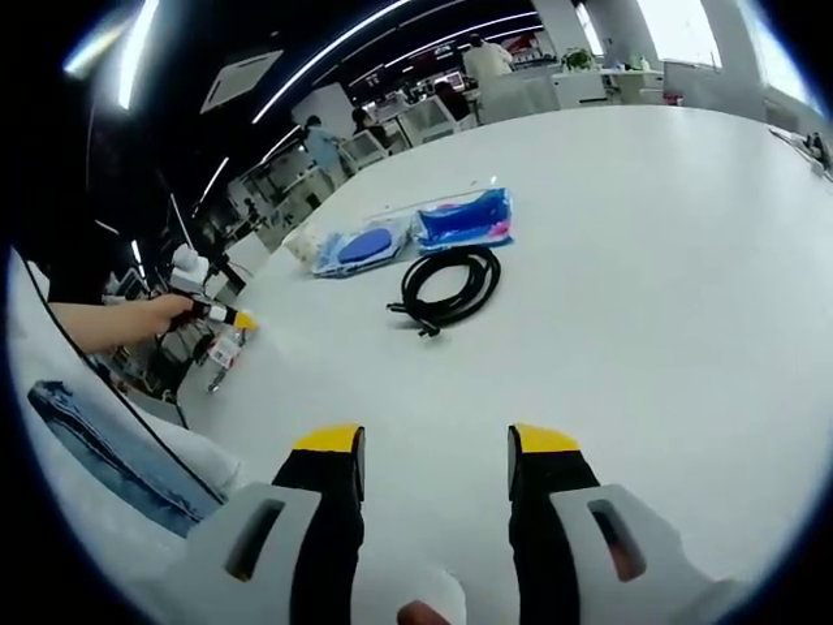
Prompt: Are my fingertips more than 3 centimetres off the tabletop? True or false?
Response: true

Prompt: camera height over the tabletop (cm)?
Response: 17.7 centimetres

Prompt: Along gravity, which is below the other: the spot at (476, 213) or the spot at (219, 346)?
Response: the spot at (476, 213)

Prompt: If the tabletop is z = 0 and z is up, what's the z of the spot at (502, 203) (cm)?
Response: 2.7 centimetres

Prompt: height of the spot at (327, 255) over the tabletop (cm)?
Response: 1.8 centimetres

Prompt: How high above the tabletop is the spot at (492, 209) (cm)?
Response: 2.2 centimetres

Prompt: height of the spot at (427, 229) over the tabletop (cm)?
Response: 1.6 centimetres

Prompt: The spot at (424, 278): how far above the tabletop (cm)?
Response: 0.0 centimetres

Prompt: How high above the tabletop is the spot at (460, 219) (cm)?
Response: 1.9 centimetres

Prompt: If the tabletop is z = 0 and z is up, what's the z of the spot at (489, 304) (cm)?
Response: 0.0 centimetres

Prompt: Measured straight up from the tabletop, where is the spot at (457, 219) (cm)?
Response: 1.9 centimetres

